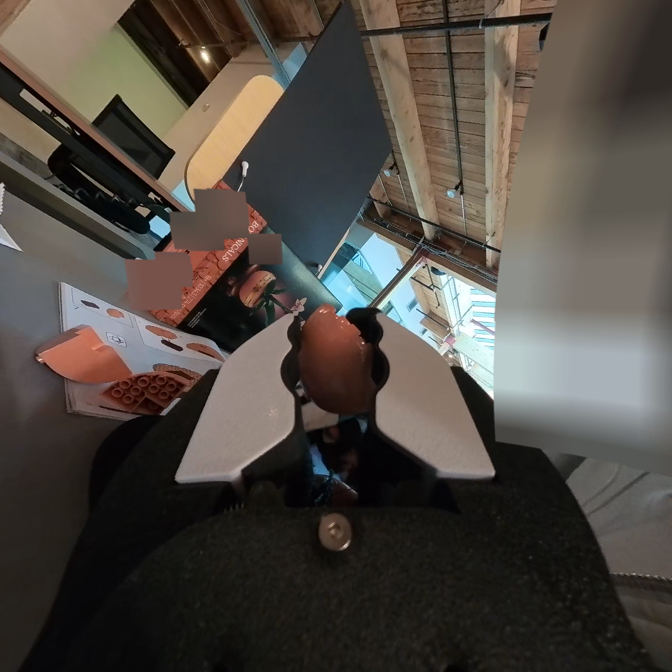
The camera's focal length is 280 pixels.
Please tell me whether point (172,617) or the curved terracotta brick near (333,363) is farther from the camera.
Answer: The curved terracotta brick near (333,363), by depth.
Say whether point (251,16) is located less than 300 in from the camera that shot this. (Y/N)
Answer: Y.
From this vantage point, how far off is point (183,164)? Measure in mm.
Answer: 4030 mm.
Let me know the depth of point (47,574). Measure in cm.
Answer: Approximately 10.8 cm.
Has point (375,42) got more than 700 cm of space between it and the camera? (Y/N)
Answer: N.
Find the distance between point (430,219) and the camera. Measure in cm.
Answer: Depth: 481.2 cm.
